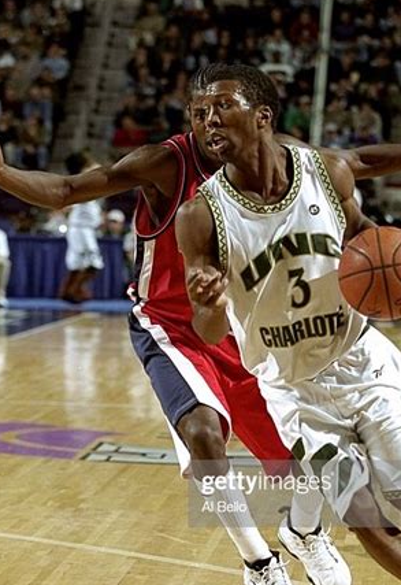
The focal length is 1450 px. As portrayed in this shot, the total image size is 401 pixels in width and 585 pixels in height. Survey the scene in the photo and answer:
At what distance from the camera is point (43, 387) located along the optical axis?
10.8 meters

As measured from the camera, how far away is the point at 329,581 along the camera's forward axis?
15.9ft

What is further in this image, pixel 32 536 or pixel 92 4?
pixel 92 4

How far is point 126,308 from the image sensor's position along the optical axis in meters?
18.1

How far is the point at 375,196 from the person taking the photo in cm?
1972

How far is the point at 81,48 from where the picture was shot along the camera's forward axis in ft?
74.2

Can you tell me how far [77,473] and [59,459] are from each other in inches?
16.7

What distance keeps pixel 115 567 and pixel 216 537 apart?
0.70 meters

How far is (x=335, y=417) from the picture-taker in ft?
14.7

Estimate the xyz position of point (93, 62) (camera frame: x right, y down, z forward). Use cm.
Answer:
(-163, -352, 2247)

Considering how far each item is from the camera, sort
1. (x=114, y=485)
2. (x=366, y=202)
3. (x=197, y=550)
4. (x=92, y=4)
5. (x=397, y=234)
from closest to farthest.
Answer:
(x=397, y=234) → (x=197, y=550) → (x=114, y=485) → (x=366, y=202) → (x=92, y=4)

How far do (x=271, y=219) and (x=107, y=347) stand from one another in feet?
30.6

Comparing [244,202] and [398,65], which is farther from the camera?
[398,65]

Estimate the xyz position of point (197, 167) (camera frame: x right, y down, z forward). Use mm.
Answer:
(-9, -423, 4963)

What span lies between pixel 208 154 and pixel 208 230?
0.51m

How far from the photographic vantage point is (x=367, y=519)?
4.34m

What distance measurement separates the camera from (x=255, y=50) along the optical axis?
68.4 feet

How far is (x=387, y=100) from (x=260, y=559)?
16358mm

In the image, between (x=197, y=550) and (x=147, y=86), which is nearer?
(x=197, y=550)

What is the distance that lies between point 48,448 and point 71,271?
31.9 feet

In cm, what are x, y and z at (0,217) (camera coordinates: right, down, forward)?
(-273, -103, 1999)

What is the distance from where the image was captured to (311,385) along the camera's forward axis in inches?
178

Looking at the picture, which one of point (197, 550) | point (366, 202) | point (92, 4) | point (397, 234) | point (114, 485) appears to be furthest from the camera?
point (92, 4)
